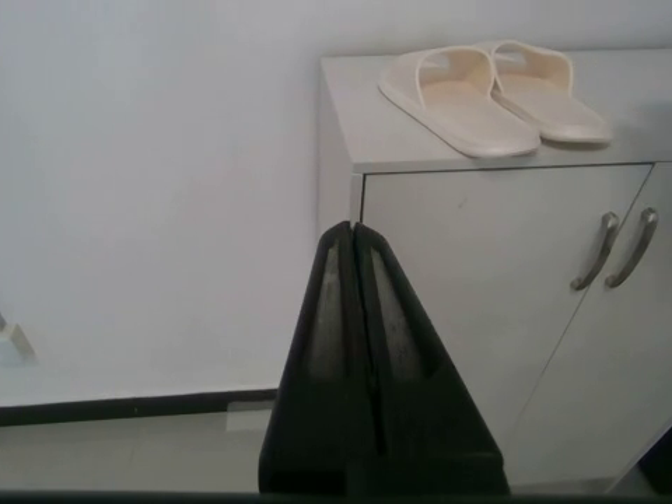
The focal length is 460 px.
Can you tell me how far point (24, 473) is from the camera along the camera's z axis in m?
0.699

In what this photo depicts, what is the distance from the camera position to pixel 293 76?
468mm

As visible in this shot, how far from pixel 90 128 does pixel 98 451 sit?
555 mm

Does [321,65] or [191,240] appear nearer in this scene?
[321,65]

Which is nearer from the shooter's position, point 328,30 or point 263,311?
point 328,30

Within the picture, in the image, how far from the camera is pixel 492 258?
1.134ft

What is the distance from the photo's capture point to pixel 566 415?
534 mm

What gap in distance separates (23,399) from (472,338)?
72.7cm

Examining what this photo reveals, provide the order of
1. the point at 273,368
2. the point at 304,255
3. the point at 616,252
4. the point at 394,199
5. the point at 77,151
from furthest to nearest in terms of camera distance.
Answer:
the point at 273,368 → the point at 304,255 → the point at 77,151 → the point at 616,252 → the point at 394,199

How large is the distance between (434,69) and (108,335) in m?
0.577

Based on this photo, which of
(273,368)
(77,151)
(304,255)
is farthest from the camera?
(273,368)

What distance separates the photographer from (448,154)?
285mm

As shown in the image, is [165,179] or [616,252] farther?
[165,179]

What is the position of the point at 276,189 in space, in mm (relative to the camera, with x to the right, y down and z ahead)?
(-73, -74, 541)

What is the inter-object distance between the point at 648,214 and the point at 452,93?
0.169m

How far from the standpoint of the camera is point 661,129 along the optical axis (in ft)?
1.098

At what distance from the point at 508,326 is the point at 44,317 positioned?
1.967 ft

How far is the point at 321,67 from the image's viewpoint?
43.8 centimetres

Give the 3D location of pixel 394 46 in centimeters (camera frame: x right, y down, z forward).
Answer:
(5.8, -21.1, 47.0)

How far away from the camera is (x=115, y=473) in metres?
0.714

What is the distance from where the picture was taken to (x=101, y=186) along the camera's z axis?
19.93 inches

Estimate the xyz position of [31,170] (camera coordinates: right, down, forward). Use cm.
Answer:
(-33.7, -9.1, 48.2)

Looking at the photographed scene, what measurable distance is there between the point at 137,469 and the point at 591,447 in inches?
26.73
